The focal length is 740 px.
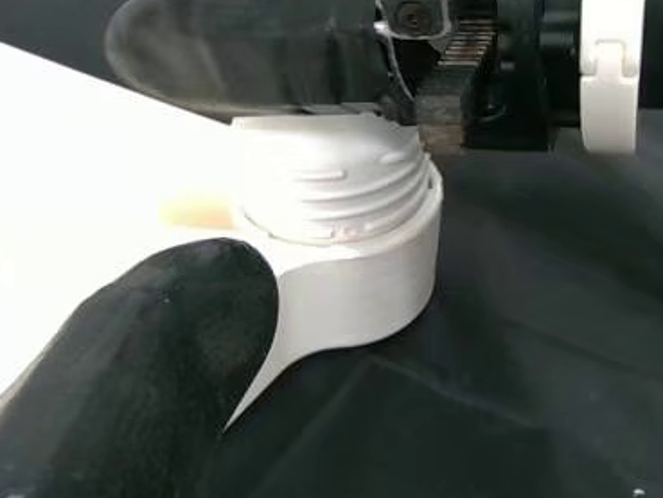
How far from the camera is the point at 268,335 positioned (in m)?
0.103

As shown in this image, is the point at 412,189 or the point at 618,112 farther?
the point at 412,189

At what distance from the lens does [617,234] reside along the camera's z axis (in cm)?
25.0

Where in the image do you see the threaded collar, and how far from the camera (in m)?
[335, 191], 0.186 m

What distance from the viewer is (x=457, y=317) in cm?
23.1

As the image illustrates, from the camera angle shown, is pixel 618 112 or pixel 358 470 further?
pixel 358 470

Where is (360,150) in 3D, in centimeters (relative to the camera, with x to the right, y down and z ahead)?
(0.7, -2.4, 18.0)

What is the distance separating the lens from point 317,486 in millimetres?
193

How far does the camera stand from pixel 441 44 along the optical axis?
0.380 ft

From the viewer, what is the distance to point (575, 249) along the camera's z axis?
0.247m

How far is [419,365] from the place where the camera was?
219mm

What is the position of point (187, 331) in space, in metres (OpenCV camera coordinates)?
(-0.015, 0.008, 0.079)

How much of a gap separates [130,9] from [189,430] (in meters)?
0.102

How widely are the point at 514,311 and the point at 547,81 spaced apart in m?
0.121

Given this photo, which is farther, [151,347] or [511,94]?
[511,94]

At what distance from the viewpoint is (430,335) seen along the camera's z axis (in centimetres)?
22.7
